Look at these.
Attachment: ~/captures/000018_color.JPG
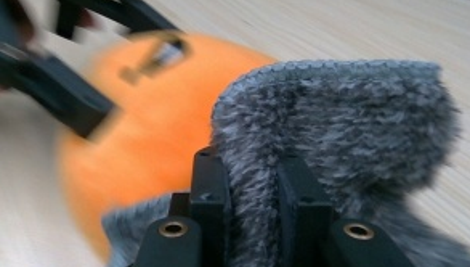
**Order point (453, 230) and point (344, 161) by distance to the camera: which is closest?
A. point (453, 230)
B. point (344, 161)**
B

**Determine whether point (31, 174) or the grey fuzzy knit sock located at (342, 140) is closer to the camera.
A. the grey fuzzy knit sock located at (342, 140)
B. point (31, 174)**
A

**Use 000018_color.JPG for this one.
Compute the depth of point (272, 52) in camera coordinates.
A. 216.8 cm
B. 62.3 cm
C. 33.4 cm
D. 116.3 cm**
C

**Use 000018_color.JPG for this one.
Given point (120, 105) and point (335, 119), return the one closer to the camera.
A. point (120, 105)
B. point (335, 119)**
B

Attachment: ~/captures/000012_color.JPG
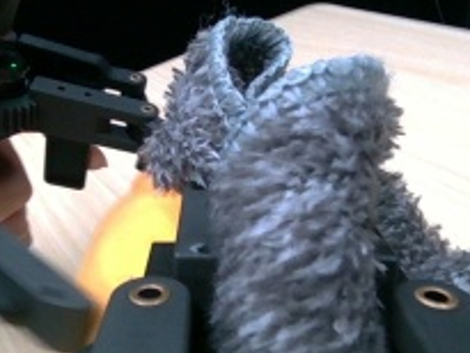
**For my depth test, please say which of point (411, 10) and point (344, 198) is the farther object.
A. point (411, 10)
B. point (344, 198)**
A

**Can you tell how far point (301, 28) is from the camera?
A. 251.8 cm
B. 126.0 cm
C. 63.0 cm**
C

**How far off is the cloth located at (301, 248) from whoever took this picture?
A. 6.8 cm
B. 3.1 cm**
A

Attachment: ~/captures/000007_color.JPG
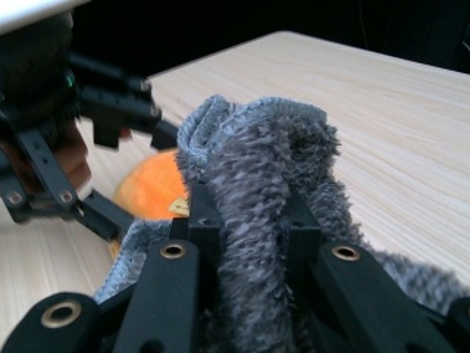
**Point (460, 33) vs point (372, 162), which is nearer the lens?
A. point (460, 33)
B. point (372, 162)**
B

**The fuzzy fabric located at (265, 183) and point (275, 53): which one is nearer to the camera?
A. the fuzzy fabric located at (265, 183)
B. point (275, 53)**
A

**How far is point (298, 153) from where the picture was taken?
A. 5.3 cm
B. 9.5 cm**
B

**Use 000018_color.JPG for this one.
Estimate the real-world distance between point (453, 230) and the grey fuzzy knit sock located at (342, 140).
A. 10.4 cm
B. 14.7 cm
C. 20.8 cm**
B

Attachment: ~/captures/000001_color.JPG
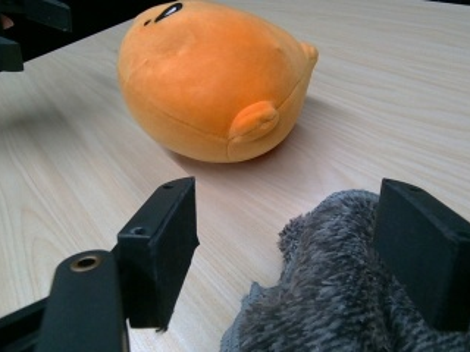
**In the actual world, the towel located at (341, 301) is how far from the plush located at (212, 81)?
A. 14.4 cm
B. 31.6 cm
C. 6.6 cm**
A

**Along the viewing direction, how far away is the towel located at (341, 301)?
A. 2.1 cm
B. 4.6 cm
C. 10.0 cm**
C

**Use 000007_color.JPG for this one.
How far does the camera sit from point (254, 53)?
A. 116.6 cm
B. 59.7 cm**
B

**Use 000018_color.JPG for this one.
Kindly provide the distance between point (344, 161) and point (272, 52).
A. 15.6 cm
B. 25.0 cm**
B

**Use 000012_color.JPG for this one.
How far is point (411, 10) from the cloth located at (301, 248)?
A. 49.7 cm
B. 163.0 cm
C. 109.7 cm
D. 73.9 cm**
B

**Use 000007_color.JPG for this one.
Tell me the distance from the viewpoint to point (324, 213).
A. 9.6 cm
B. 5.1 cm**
A

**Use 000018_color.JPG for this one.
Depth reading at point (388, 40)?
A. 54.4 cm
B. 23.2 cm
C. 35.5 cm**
C

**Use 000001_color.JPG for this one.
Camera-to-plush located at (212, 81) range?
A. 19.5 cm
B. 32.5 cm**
A

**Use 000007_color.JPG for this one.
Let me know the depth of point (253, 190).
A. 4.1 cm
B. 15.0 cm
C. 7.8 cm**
C

